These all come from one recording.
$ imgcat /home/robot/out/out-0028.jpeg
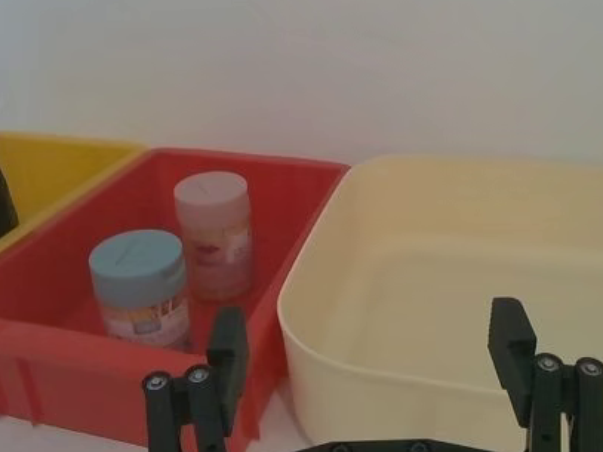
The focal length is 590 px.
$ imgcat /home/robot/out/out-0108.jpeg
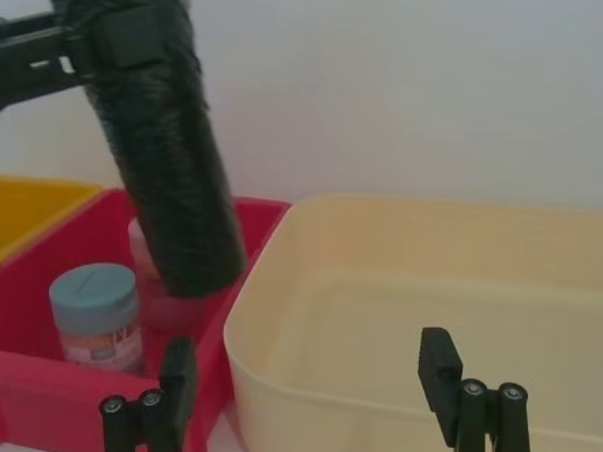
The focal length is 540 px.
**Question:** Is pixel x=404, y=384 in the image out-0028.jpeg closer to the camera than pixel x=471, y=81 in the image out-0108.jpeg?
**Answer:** yep

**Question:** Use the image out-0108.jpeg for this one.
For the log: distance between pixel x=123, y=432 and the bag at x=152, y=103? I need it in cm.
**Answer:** 10.7 cm

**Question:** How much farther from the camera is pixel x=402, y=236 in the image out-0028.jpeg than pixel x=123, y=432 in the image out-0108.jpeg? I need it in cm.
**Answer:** 30.2 cm

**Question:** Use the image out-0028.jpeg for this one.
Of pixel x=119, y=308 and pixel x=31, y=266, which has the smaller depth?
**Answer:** pixel x=119, y=308

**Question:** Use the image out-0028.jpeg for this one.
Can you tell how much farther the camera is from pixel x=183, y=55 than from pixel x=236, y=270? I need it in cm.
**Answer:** 11.1 cm

